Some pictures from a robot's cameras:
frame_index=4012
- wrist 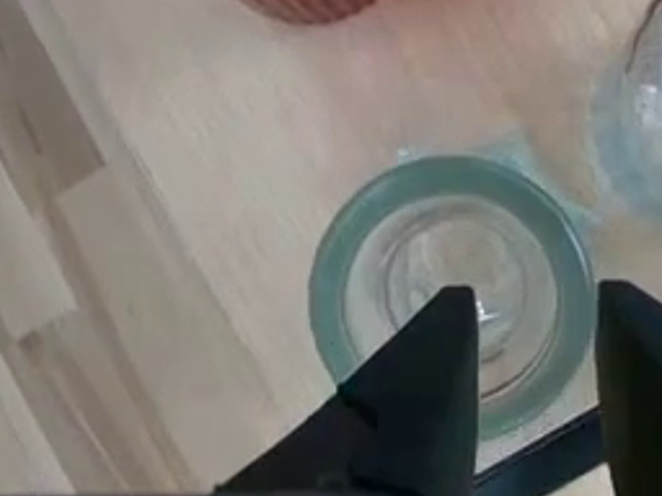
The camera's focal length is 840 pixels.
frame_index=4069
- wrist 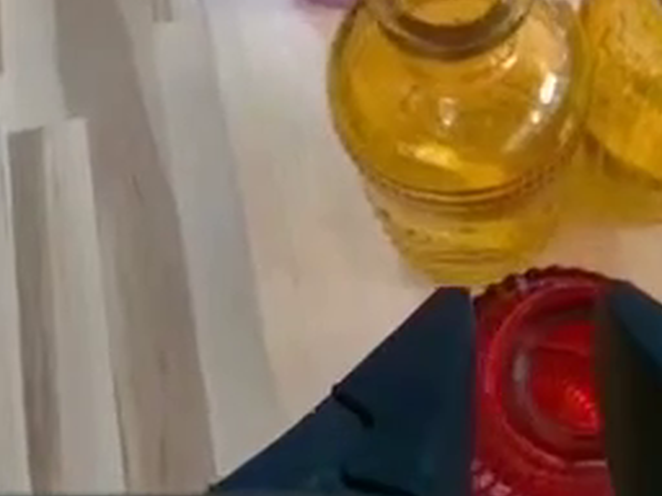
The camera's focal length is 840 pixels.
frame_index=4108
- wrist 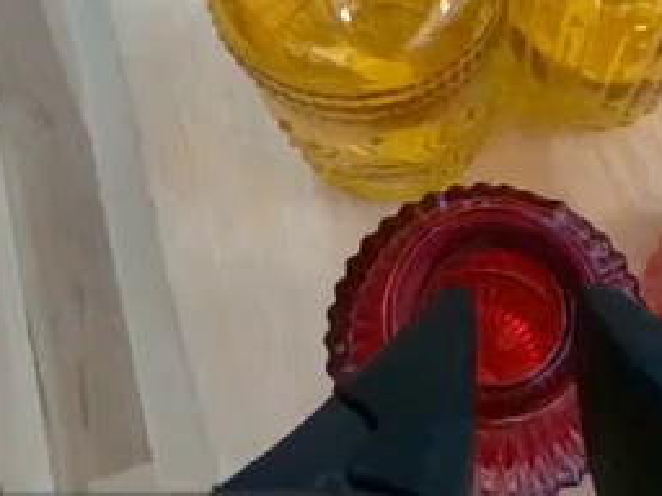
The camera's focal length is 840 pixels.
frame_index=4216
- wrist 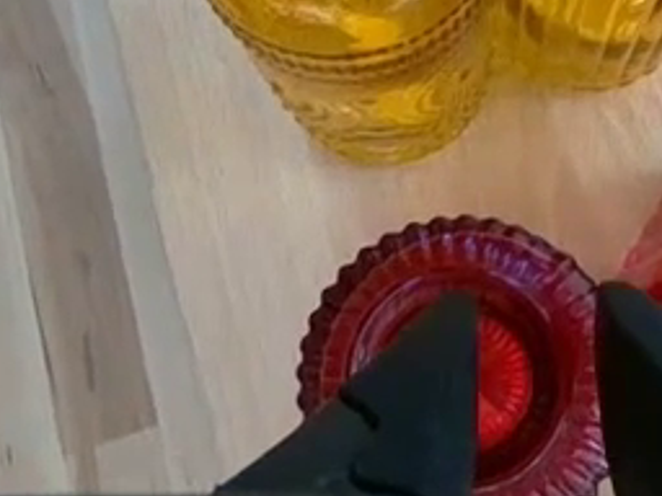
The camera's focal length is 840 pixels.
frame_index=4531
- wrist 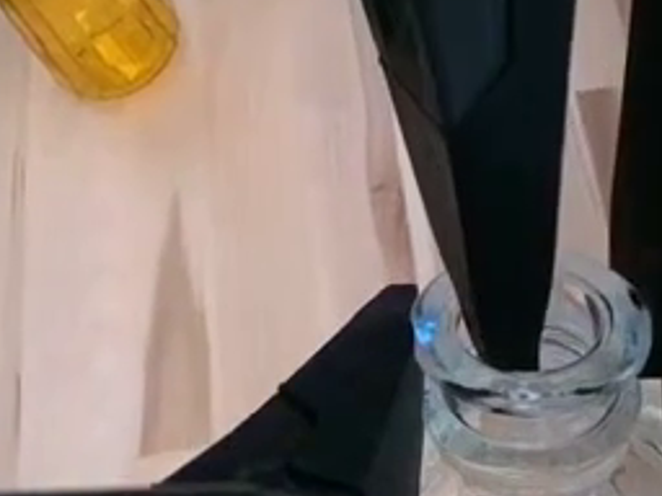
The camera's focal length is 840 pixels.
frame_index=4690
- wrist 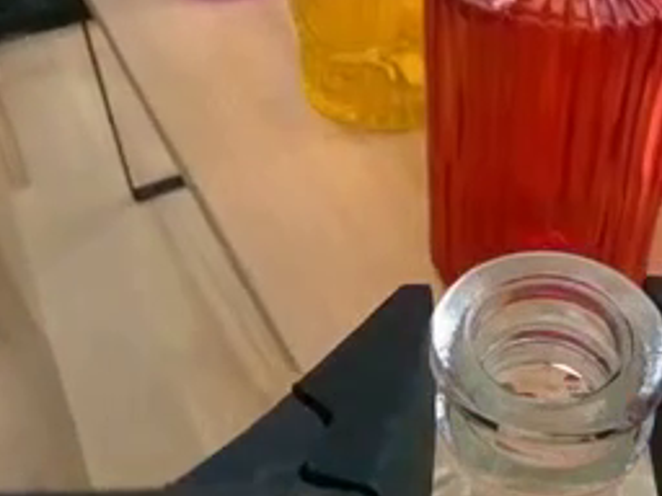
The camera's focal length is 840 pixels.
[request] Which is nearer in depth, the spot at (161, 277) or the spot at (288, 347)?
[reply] The spot at (288, 347)
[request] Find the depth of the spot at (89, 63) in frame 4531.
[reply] 0.401 meters
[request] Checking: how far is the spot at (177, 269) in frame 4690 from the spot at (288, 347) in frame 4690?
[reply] 0.241 meters
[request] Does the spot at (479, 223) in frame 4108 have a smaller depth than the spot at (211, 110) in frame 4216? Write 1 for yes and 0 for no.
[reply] 1
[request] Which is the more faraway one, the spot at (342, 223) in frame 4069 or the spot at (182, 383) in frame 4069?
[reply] The spot at (182, 383) in frame 4069
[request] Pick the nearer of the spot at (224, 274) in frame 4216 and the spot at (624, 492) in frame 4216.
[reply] The spot at (624, 492) in frame 4216
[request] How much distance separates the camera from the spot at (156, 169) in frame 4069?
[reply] 0.470 meters
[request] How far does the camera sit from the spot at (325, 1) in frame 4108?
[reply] 0.155 meters
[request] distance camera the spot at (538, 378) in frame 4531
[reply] 0.096 meters
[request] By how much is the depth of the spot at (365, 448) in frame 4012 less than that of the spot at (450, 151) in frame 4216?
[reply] 0.176 meters
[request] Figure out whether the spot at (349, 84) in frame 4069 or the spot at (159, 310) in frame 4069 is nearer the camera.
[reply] The spot at (349, 84) in frame 4069
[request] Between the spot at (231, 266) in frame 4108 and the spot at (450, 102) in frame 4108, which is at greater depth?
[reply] The spot at (231, 266) in frame 4108
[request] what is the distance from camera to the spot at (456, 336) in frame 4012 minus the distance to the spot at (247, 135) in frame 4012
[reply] -0.154 meters
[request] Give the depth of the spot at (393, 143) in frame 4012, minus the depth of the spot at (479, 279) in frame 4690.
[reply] 0.135 meters
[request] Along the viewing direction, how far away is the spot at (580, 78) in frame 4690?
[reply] 0.159 meters
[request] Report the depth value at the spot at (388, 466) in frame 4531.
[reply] 0.079 meters
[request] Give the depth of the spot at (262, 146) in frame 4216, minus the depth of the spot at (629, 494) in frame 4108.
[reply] 0.166 meters
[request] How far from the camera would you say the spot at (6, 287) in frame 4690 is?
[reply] 0.446 meters
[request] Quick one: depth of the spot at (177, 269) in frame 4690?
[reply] 0.445 meters
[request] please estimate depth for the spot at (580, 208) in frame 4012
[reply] 0.224 meters
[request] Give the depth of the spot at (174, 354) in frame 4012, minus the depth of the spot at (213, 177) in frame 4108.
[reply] 0.149 meters
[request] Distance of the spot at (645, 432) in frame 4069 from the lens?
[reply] 0.081 meters
